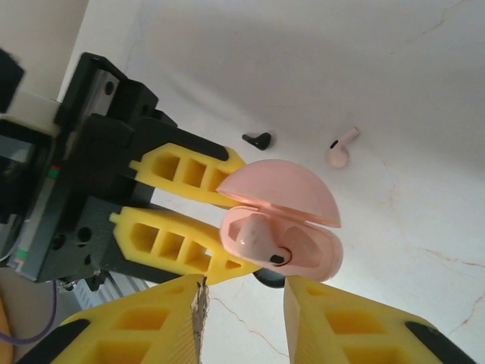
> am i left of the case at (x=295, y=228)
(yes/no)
yes
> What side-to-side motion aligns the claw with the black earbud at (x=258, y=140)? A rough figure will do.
13 mm right
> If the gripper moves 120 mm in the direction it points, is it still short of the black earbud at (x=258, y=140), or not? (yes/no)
yes
